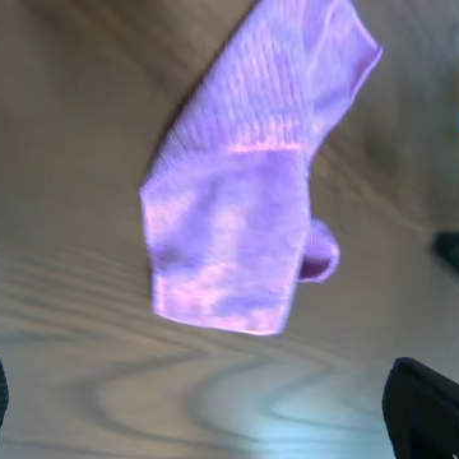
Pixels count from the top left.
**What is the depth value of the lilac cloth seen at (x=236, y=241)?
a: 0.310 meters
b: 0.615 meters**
a: 0.310 meters

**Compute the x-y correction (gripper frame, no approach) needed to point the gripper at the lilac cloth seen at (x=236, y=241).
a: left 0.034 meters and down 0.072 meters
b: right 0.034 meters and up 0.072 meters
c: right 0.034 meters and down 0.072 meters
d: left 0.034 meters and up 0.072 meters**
c: right 0.034 meters and down 0.072 meters

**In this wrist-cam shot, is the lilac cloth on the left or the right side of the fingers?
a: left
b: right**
b: right

